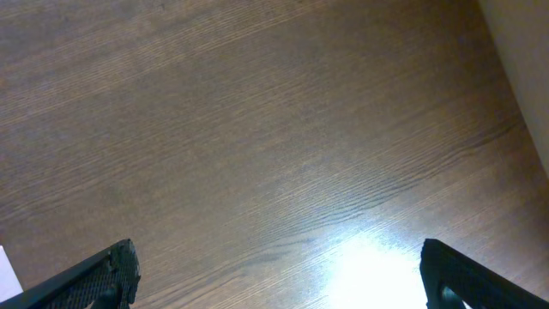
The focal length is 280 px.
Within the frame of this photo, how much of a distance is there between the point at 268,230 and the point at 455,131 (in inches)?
11.86

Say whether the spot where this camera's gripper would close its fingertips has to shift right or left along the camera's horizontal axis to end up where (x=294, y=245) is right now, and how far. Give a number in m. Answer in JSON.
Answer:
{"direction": "right", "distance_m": 0.029}

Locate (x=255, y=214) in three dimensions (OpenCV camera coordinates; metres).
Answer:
(-0.021, 0.076, 0.348)

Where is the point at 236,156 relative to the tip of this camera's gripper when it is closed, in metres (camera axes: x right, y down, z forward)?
(-0.044, -0.031, 0.252)

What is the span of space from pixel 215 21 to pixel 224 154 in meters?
0.168

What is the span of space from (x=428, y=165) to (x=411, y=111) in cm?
8.0

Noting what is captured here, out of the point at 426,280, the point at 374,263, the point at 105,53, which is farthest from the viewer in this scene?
the point at 374,263

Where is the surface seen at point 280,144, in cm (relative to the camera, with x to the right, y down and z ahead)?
(1.1, -1.1, 35.6)

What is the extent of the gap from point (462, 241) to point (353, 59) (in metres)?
0.300

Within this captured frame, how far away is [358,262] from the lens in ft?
1.205

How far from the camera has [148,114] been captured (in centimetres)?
33.2

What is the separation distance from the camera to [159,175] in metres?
0.332

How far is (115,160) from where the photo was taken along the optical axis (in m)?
0.324

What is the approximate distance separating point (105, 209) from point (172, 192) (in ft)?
0.252

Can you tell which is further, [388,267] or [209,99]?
[388,267]

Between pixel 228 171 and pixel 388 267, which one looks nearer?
pixel 228 171

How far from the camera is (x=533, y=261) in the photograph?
41.0 centimetres

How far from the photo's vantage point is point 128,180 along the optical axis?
1.069ft

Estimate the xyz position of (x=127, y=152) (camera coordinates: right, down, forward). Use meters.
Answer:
(-0.171, -0.001, 0.327)

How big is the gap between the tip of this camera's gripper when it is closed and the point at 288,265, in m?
0.280

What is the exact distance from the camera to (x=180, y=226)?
0.333m

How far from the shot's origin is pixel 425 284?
0.091 m

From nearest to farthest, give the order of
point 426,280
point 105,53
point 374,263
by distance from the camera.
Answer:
point 426,280 → point 105,53 → point 374,263

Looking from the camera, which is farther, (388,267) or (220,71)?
(388,267)

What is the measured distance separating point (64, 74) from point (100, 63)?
0.135 ft

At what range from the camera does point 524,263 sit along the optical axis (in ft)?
1.338

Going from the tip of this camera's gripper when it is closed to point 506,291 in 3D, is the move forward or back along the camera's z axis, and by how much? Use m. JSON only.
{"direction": "back", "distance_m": 0.033}
